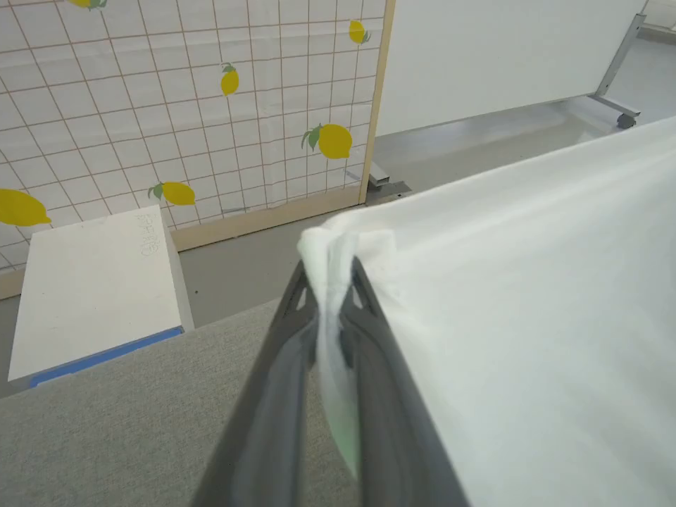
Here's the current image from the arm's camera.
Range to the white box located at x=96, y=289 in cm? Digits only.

51.0

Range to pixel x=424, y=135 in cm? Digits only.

120.0

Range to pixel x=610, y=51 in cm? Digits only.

122.6

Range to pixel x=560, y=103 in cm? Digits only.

144.2

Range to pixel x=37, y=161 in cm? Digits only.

49.3

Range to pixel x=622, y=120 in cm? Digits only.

130.0

